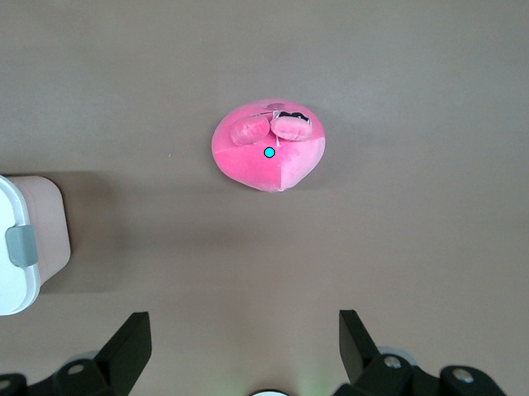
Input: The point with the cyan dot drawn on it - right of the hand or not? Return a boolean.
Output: true
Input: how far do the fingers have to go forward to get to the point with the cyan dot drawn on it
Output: 30.8 cm
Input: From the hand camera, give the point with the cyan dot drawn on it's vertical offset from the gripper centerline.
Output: up 9.2 cm
